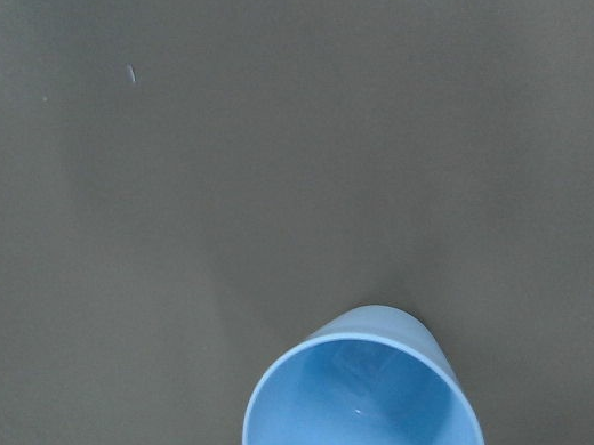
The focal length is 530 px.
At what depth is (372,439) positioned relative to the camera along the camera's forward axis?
0.229 meters

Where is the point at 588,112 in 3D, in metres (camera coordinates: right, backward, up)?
(0.122, -0.218, 0.046)

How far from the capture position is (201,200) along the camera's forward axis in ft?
0.860

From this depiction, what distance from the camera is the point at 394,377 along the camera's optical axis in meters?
0.242

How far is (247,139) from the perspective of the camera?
10.00 inches

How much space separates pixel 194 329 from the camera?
0.881 ft

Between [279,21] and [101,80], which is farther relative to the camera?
[101,80]

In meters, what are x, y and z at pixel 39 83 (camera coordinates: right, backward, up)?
(-0.137, -0.279, 0.074)

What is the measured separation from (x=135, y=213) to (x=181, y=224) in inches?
1.02

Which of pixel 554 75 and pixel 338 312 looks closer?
pixel 554 75

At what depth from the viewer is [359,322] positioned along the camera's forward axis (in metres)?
0.193

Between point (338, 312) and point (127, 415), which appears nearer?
point (338, 312)

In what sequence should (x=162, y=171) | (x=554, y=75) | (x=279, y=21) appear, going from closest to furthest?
(x=554, y=75) → (x=279, y=21) → (x=162, y=171)

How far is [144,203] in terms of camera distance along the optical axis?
0.885 feet

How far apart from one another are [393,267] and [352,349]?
43 millimetres

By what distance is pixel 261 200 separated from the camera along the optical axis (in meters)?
0.255

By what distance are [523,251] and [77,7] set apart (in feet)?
0.816

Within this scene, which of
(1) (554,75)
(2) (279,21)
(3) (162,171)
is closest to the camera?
(1) (554,75)

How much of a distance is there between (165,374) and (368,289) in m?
0.115

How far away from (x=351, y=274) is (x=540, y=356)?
8.9 centimetres

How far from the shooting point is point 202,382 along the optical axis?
0.885ft

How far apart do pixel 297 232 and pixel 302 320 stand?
1.67 inches

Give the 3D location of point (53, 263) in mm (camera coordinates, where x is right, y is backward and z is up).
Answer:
(-131, -285, -22)
